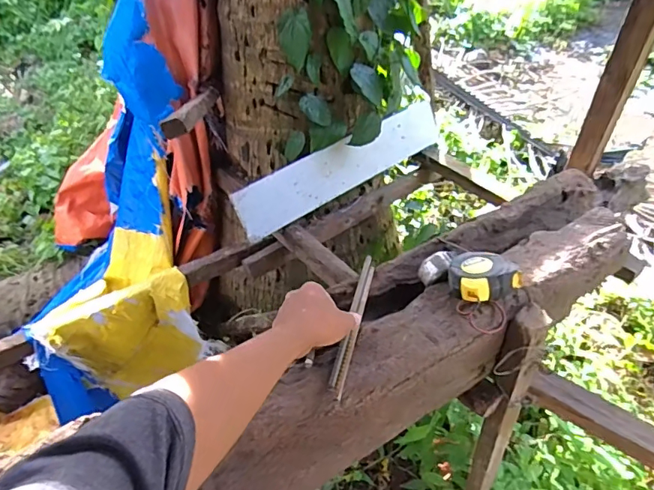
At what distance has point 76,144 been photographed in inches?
82.13

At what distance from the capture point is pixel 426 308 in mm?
649

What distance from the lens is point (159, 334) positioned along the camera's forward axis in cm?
107.8

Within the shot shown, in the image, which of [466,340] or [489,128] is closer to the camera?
[466,340]

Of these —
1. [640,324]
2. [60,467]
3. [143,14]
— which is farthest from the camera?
[640,324]

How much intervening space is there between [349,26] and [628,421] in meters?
0.865

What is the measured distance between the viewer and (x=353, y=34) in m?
0.967

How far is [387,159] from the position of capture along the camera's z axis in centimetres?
118.4

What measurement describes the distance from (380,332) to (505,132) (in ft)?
6.239

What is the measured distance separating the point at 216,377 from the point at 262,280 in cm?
89.0

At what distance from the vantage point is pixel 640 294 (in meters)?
1.622

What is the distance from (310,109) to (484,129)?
4.999 feet

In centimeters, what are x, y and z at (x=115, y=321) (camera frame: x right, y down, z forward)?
(-45.1, 16.2, 99.3)

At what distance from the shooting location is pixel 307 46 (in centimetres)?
95.3

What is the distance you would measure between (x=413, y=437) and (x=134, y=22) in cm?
113.3

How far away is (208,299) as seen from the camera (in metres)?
1.493

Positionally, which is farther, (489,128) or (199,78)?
(489,128)

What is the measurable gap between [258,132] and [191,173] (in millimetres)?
225

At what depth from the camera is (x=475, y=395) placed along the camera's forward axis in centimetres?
72.7

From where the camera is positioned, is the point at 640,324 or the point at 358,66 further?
the point at 640,324

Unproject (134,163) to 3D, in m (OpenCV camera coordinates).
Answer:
(-0.511, -0.216, 1.240)

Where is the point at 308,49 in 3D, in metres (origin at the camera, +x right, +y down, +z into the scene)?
(-0.038, -0.406, 0.965)

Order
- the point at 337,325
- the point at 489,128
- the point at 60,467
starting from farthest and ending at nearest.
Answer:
the point at 489,128, the point at 337,325, the point at 60,467
